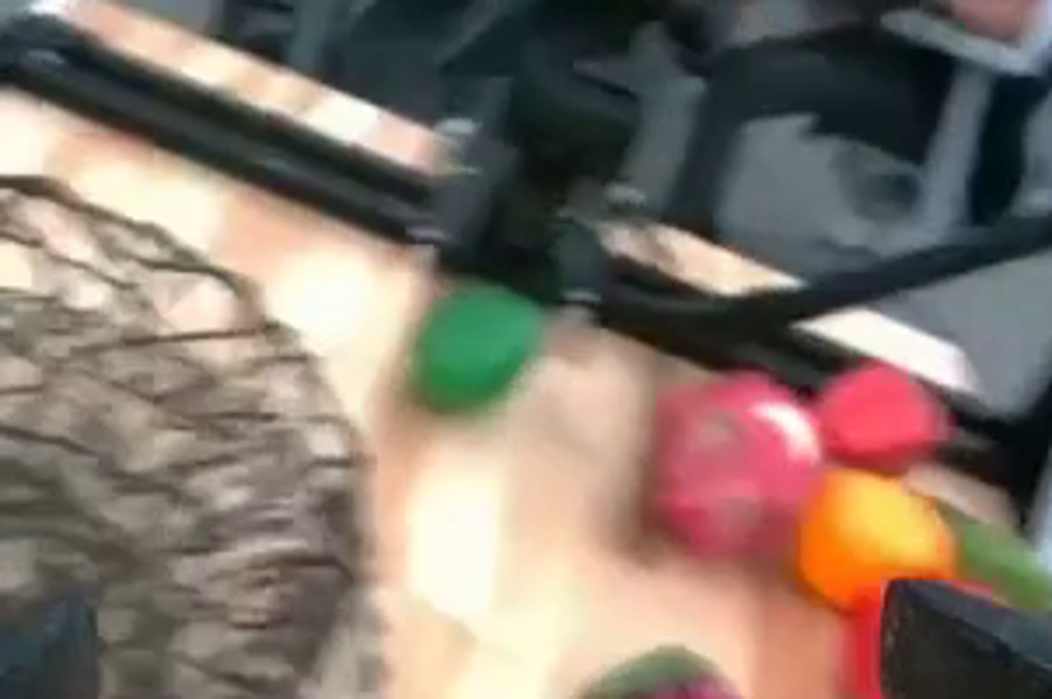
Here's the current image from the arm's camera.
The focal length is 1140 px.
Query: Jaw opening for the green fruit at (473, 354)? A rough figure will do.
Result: approx. 2 inches
